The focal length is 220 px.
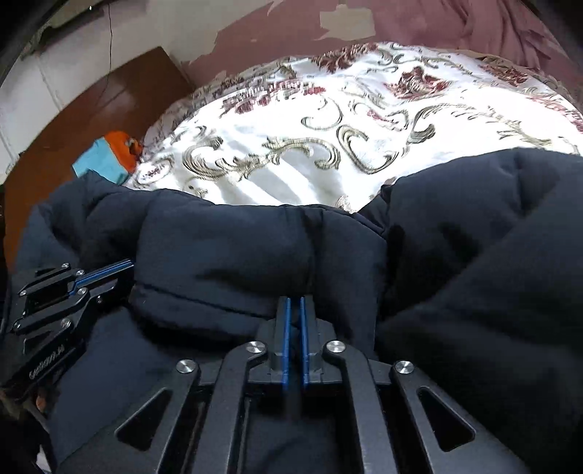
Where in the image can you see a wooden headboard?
[91,120]

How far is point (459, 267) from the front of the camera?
8.4 centimetres

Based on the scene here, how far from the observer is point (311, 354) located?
0.241 feet

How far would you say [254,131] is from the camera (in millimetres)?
224

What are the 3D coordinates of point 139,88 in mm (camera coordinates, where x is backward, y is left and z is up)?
(-765, 845, 867)

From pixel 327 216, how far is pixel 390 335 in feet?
0.230

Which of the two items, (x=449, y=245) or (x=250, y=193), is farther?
(x=250, y=193)

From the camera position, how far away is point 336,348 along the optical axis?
0.073 meters

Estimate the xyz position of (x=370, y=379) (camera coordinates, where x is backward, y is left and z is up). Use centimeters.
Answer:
(-5.7, -2.3, -4.0)

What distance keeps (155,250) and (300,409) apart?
116mm

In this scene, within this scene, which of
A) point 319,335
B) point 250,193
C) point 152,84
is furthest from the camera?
point 152,84

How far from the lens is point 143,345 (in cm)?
11.7

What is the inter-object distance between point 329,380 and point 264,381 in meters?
0.021

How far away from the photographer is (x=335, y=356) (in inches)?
2.73

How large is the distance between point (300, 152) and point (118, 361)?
234mm

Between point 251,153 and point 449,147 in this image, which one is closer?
point 449,147

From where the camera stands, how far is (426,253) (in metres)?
0.097

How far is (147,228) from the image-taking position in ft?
0.407
